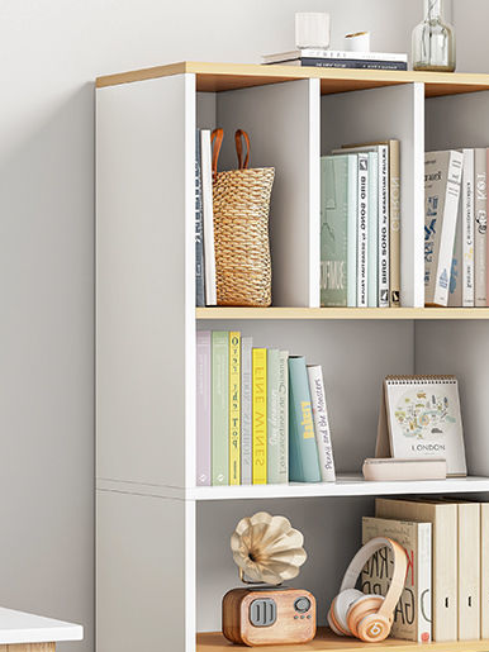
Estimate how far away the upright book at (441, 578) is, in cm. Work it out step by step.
Opposite edges: (436, 499), (436, 642)
Real span ≈ 28.3 cm
Span in the image = 642 − 499 = 143 px
Focal length ≈ 2960 px
Distance = focal length × real span ÷ span in the image = 2960 × 28.3 ÷ 143 = 585.8 cm
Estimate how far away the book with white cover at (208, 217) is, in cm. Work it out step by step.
Opposite edges: (204, 130), (210, 306)
Real span ≈ 32.3 cm
Span in the image = √((210 − 204)² + (306 − 130)²) = 176 px
Distance = focal length × real span ÷ span in the image = 2960 × 32.3 ÷ 176 = 543.2 cm
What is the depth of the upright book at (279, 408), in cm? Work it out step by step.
Opposite edges: (278, 349), (277, 483)
Real span ≈ 25.5 cm
Span in the image = √((278 − 277)² + (483 − 349)²) = 134 px
Distance = focal length × real span ÷ span in the image = 2960 × 25.5 ÷ 134 = 563.3 cm
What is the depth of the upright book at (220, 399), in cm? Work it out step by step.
Opposite edges: (219, 331), (219, 485)
Real span ≈ 28.7 cm
Span in the image = 485 − 331 = 154 px
Distance = focal length × real span ÷ span in the image = 2960 × 28.7 ÷ 154 = 551.6 cm
